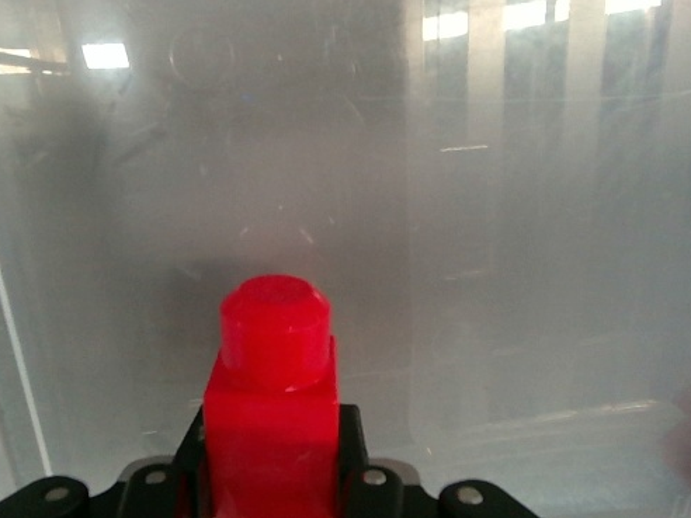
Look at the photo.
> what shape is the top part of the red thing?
a short rounded cylinder
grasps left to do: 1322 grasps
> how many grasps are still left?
there are 1322 grasps left to do.
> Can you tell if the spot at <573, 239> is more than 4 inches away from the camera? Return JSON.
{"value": true}
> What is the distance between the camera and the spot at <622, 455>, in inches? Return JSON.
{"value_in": 8}
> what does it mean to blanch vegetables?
boil briefly, then chill in ice water
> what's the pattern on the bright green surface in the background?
it's not green, it's plain shiny grey
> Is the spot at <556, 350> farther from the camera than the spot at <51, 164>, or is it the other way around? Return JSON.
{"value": "spot at <556, 350>"}
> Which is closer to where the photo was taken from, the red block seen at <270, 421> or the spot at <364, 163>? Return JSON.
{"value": "red block seen at <270, 421>"}
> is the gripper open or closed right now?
it looks closed around the red piece.
